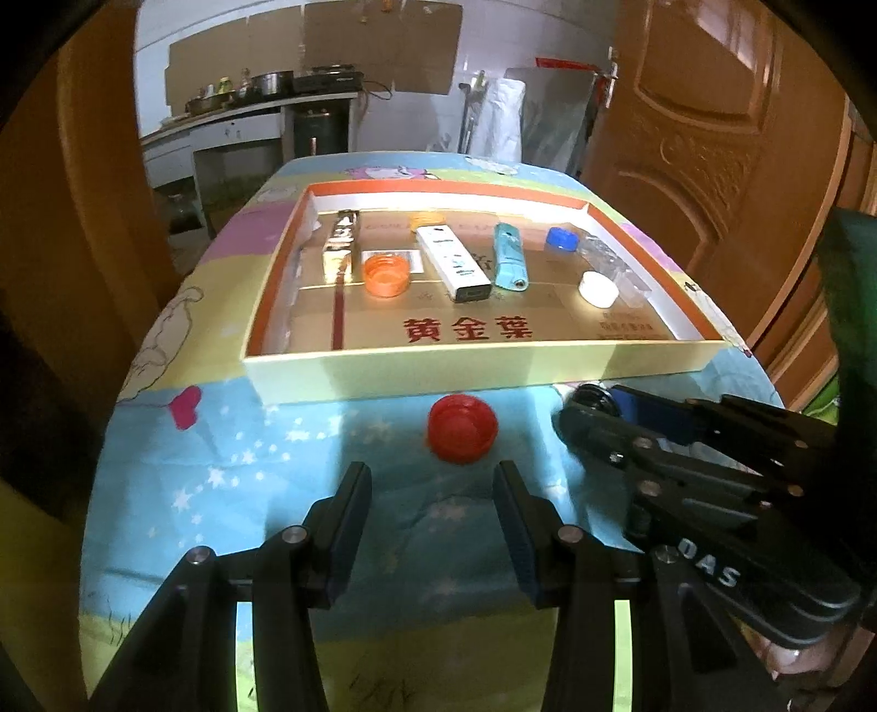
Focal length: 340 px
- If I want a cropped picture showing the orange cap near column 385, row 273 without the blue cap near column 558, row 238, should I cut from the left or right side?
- Right.
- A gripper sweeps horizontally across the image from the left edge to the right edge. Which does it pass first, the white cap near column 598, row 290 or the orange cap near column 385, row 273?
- The orange cap.
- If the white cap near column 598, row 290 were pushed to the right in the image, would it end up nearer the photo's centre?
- No.
